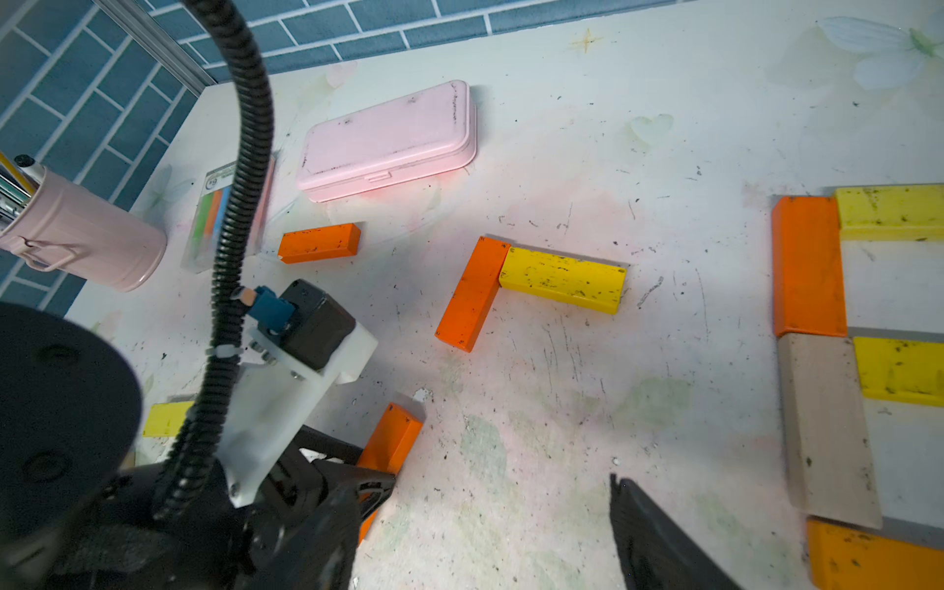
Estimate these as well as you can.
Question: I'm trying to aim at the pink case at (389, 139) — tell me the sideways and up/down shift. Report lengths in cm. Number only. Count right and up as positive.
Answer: [-9.2, 7.9]

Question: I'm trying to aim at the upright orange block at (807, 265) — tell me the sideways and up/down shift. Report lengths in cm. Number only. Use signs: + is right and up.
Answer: [20.2, 1.8]

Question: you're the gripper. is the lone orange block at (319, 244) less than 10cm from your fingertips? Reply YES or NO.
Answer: NO

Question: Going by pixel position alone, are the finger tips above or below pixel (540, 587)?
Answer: above

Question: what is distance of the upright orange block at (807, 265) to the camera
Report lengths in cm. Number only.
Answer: 20.4

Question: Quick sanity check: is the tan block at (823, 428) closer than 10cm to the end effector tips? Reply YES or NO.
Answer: NO

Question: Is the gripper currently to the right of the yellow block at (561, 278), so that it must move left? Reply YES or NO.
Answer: NO

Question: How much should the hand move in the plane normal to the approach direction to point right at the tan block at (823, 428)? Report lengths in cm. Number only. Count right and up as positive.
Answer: [18.3, -4.5]

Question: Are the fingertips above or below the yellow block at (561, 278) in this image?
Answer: below

